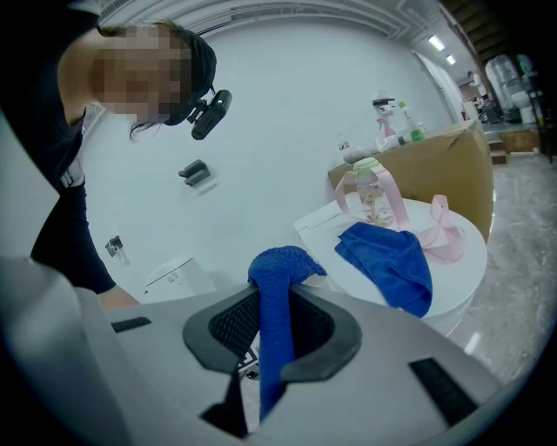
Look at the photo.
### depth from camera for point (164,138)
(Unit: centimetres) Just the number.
72.2

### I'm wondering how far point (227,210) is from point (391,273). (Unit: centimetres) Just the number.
88.1

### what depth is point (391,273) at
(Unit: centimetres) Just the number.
18.2

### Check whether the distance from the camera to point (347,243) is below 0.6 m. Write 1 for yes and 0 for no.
1

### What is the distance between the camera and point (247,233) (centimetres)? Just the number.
89.9

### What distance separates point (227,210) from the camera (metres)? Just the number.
0.861

